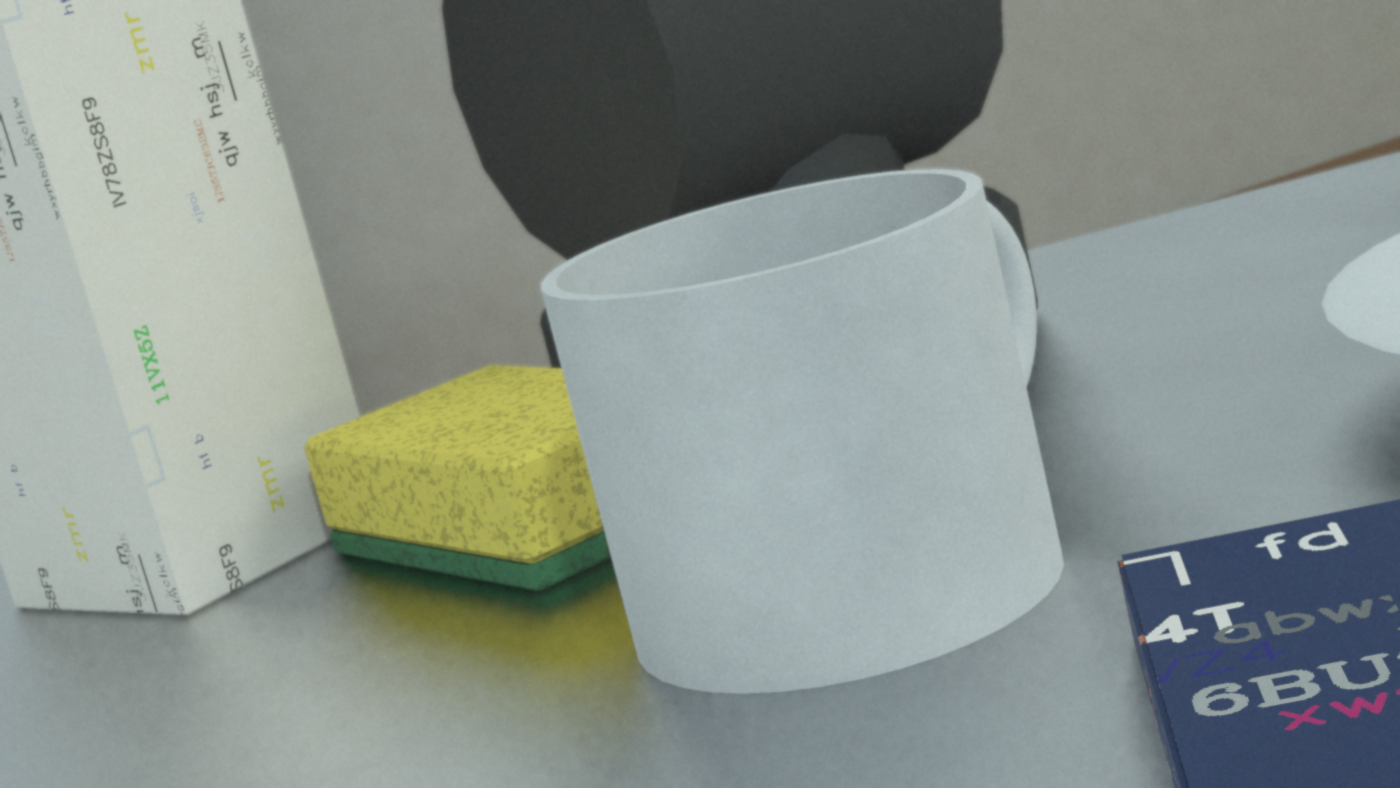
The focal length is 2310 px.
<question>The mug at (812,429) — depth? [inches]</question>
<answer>15.9</answer>
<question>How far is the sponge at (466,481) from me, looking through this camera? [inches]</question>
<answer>20.4</answer>
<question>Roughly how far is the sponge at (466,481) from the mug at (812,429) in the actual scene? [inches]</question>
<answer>5.3</answer>
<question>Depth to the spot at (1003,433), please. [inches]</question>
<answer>16.7</answer>
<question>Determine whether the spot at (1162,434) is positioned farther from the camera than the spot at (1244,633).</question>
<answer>yes</answer>
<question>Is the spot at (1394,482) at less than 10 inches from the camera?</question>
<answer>no</answer>
